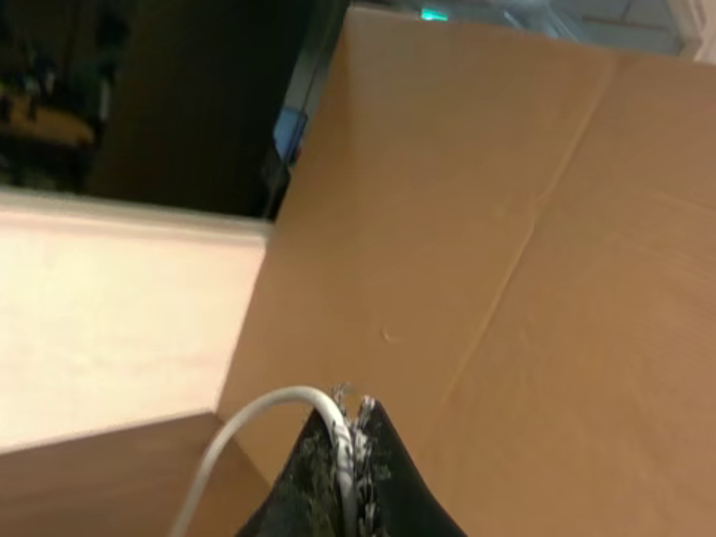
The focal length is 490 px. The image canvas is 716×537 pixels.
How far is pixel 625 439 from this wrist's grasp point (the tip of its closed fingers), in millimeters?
480

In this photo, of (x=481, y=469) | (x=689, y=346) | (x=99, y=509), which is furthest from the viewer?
(x=99, y=509)

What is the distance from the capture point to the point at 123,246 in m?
0.67

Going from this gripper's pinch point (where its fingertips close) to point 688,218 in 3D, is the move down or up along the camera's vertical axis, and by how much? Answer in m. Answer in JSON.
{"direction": "up", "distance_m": 0.080}

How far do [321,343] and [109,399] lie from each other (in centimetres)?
35.8

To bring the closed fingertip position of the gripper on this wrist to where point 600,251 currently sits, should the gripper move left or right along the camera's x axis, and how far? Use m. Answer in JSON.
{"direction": "right", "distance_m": 0.246}

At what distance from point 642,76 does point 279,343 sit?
61.4cm

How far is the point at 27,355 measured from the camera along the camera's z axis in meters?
0.64

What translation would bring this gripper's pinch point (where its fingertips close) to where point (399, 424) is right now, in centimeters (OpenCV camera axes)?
(5.8, 17.4, 55.4)

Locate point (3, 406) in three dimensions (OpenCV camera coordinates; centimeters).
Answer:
(-49.2, 19.2, 64.7)

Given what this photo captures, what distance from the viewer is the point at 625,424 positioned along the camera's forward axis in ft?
1.56

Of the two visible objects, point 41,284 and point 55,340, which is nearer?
point 41,284

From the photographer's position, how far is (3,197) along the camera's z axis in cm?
56.0

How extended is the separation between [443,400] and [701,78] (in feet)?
1.39

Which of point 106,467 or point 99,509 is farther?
point 106,467

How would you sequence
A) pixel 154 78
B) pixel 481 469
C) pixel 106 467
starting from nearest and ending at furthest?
pixel 481 469
pixel 106 467
pixel 154 78

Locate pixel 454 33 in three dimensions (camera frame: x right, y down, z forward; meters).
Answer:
(0.118, -0.290, 0.598)

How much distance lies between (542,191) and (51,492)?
745 mm

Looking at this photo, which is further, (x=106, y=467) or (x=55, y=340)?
(x=106, y=467)

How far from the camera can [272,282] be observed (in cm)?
82.9

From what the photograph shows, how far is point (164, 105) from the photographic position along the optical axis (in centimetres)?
84.0

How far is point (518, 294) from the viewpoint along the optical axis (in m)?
0.55

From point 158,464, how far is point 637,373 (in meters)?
0.69

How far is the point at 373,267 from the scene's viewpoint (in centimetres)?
67.8

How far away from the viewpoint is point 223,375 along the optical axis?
36.07 inches

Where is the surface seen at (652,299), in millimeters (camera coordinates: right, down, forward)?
(276, 29, 463)

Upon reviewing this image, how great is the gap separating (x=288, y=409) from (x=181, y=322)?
23.0 cm
